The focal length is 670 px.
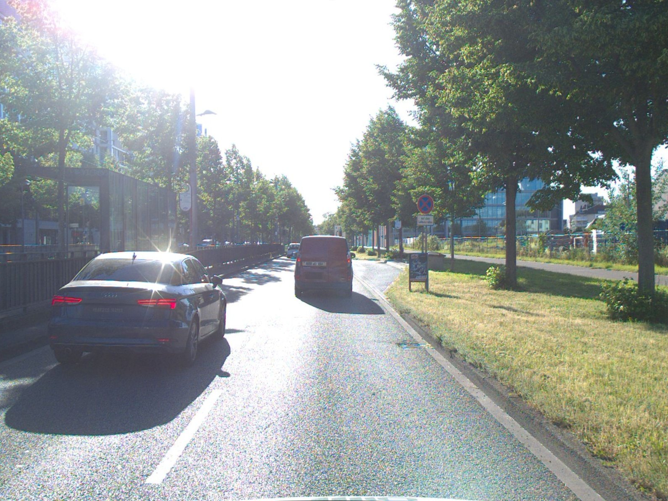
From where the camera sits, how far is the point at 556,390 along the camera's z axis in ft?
21.2

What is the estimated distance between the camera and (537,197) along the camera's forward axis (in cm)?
1707

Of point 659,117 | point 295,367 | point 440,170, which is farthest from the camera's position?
point 440,170

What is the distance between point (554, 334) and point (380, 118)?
44.2m

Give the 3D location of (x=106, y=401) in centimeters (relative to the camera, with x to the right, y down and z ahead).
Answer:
(-223, 141, 659)

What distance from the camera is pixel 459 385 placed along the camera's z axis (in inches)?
305

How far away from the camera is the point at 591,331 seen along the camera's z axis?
36.3 ft

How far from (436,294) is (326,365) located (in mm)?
10860

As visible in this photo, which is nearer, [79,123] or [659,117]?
[659,117]

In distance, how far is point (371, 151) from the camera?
52.7m

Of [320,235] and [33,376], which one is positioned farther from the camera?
[320,235]

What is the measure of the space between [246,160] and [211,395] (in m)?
38.1

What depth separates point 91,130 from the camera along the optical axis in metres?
14.5

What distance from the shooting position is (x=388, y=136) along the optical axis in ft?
173

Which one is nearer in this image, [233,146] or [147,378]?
[147,378]

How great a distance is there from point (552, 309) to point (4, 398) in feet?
39.5

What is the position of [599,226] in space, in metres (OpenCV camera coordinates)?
(16.40, -1.43, 41.76)

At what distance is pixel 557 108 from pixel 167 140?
12437mm

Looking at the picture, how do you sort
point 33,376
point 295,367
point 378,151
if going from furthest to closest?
point 378,151 > point 295,367 > point 33,376

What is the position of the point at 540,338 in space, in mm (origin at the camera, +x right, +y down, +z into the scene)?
(2953, 1207, 9698)

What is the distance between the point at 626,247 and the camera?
38.3 meters

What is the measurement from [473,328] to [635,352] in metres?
2.78

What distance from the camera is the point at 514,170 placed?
74.5 ft
